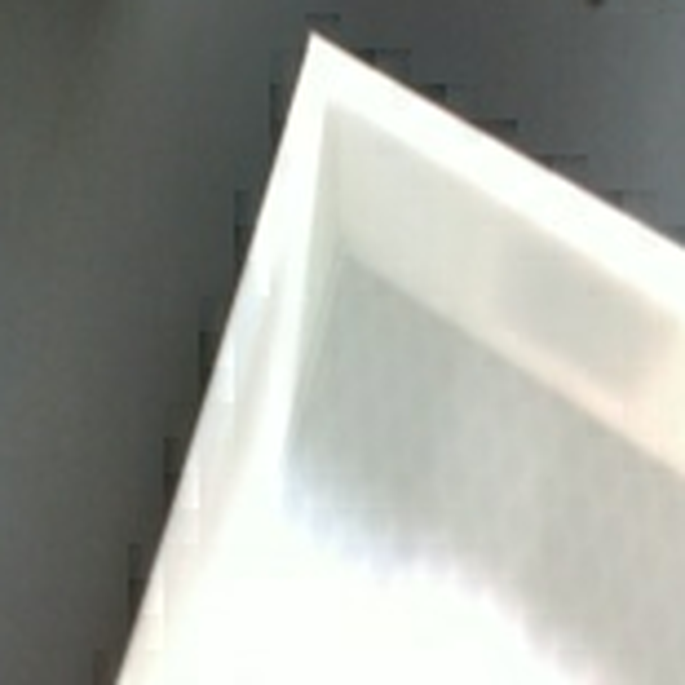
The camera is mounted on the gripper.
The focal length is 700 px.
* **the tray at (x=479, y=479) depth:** 6 in
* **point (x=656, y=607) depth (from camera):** 6 in
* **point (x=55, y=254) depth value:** 7 in
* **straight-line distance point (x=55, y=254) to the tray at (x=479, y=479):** 4 in
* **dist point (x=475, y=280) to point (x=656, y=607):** 2 in
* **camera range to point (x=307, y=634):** 6 in
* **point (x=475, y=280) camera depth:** 6 in
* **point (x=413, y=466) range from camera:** 6 in
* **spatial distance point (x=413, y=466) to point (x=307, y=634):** 1 in
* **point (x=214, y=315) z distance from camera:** 6 in
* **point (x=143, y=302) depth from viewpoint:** 6 in
